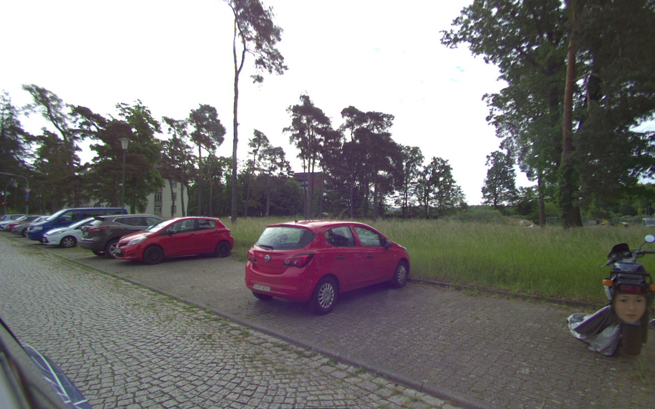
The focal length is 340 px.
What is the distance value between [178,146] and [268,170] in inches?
774

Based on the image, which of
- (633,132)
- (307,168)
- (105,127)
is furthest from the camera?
(307,168)

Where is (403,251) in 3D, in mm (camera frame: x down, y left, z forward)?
(1008, -1746, 7365)

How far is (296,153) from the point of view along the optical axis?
190ft

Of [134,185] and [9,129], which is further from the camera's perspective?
[9,129]

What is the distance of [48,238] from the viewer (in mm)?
16182

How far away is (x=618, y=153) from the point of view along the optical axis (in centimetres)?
1767

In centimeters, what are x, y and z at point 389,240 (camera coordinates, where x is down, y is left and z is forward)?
(76, -141, 711)

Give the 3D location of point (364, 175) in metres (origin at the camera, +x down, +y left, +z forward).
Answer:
(-4.39, -6.97, 55.77)

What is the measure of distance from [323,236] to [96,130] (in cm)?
4627

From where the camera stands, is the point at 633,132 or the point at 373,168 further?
the point at 373,168

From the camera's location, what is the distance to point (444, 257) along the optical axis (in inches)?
322

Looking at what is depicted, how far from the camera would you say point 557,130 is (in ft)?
71.1

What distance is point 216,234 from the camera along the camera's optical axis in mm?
12454

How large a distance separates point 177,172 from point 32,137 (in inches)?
1040

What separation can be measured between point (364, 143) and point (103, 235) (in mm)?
45950

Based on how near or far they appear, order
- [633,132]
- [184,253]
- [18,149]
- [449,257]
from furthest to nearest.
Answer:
1. [18,149]
2. [633,132]
3. [184,253]
4. [449,257]

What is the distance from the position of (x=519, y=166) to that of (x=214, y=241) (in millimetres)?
42115

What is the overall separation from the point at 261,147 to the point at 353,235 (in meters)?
76.2

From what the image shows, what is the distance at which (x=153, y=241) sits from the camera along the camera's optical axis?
10788 millimetres

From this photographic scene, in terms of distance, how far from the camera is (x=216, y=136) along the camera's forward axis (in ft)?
160

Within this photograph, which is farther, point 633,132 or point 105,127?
point 105,127

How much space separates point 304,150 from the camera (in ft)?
181
